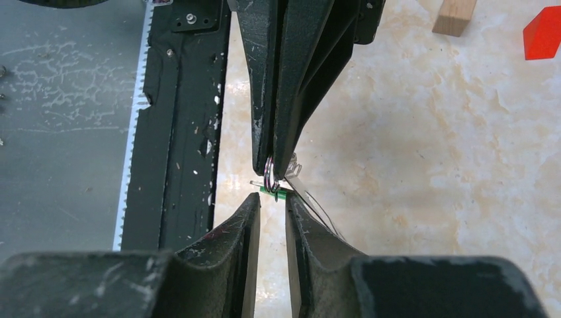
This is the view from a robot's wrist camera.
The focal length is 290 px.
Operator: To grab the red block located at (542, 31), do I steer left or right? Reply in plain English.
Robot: Relative to the gripper, the red block located at (542, 31) is on the right.
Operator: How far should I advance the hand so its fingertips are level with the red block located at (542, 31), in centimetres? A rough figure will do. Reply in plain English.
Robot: The fingertips would draw level with the red block located at (542, 31) after a forward move of 19 cm.
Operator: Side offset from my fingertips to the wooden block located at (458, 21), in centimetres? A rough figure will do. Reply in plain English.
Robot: The left/right gap between the gripper fingers and the wooden block located at (458, 21) measures 19 cm right.
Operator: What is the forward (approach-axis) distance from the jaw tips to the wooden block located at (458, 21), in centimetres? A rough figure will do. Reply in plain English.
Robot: Looking down the gripper's axis, the fingertips are behind the wooden block located at (458, 21) by 22 cm.
